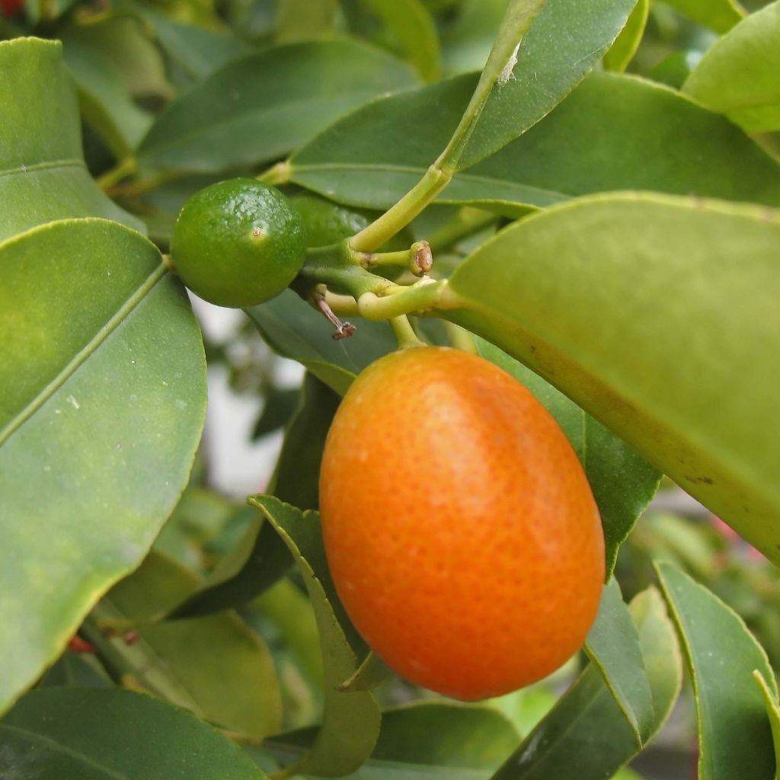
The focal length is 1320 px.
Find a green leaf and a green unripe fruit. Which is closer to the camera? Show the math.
Green leaf: pixel (269, 105), depth ≈ 18.3 cm
Green unripe fruit: pixel (238, 242), depth ≈ 12.4 cm
Compare the depths: 12.4 < 18.3
Closer: green unripe fruit
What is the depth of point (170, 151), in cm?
18.5
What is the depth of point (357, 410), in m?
0.12
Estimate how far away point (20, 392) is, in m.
0.11
